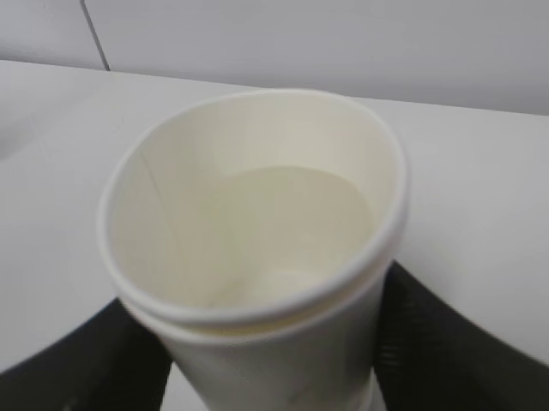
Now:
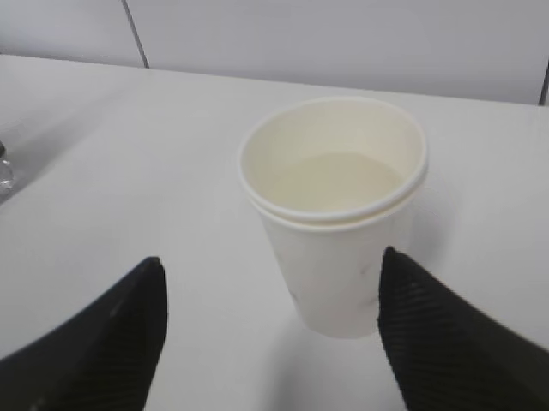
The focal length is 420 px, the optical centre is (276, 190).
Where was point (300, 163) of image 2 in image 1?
[227, 196]
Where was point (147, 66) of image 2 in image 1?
[107, 68]
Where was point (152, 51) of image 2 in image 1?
[111, 51]
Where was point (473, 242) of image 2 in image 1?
[482, 307]
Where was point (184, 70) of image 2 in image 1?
[147, 73]
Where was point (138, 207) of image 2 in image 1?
[50, 240]
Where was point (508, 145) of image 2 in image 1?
[525, 167]
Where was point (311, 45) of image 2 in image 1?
[286, 43]
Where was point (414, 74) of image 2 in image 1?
[407, 77]
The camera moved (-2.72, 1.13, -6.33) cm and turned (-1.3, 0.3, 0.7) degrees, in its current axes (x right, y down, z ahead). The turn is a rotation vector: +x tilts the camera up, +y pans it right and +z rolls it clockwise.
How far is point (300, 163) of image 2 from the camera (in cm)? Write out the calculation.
Same point in image 1: (227, 196)
Lens distortion: small
Without the rotation = (227, 196) rotated by (1.3, -0.3, -0.7) degrees = (225, 187)
Disparity in x = 225 - 300 = -75 px
Pixels from centre = 225 - 276 = -51 px
Depth = (focal length × move right - pixels from centre × move ahead) / disparity = (420 × (-2.72) - (-51) × (-6.33)) / (-75) = (-1142.4 - 322.83) / (-75) = -1465.23 / (-75) = 19.5 cm
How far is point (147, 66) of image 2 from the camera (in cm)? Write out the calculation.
Same point in image 1: (107, 68)
Lens distortion: small
Without the rotation = (107, 68) rotated by (1.3, -0.3, -0.7) degrees = (102, 59)
Disparity in x = 102 - 147 = -45 px
Pixels from centre = 102 - 276 = -174 px
Depth = (focal length × move right - pixels from centre × move ahead) / disparity = (420 × (-2.72) - (-174) × (-6.33)) / (-45) = (-1142.4 - 1101.42) / (-45) = -2243.82 / (-45) = 49.9 cm
